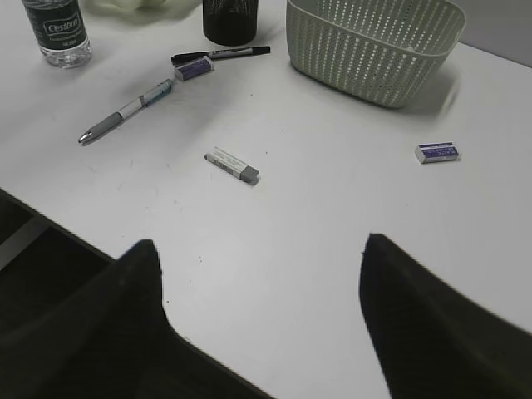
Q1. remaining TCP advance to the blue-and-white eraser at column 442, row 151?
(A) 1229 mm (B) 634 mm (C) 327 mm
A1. (C) 327 mm

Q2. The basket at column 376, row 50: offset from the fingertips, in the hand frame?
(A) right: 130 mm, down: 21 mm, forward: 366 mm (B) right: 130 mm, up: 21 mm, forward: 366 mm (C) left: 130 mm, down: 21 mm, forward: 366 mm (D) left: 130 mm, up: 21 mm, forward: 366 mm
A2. (B) right: 130 mm, up: 21 mm, forward: 366 mm

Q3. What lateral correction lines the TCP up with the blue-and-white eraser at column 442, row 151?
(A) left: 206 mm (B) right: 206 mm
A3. (B) right: 206 mm

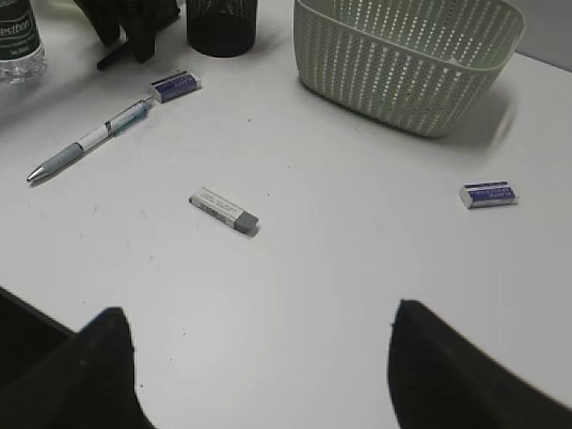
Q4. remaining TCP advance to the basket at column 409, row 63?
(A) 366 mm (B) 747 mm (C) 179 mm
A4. (A) 366 mm

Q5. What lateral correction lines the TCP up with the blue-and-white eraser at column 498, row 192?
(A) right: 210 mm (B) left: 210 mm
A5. (A) right: 210 mm

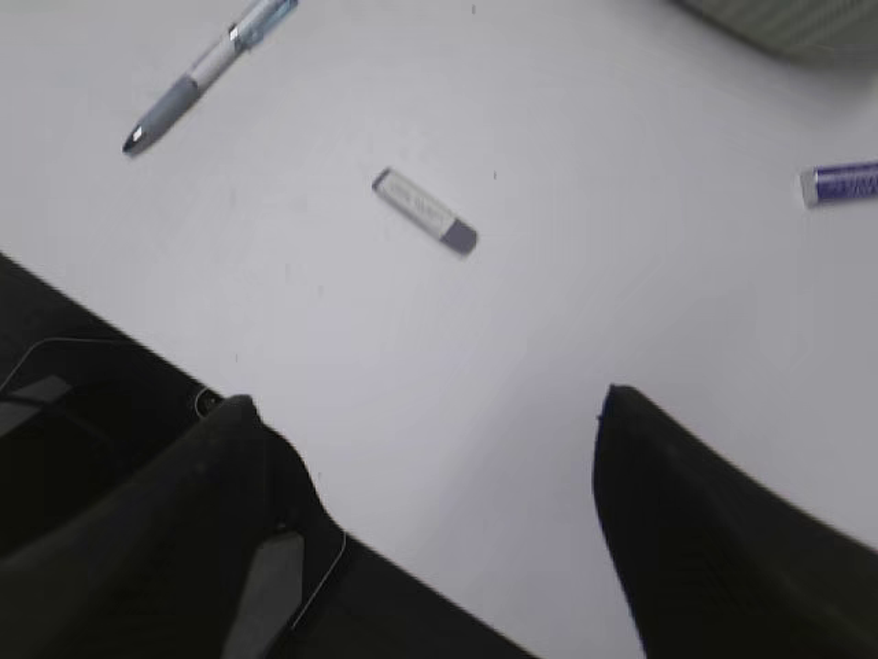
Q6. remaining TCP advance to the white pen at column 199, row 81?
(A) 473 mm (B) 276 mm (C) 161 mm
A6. (B) 276 mm

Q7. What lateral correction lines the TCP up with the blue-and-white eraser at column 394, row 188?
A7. left: 17 mm

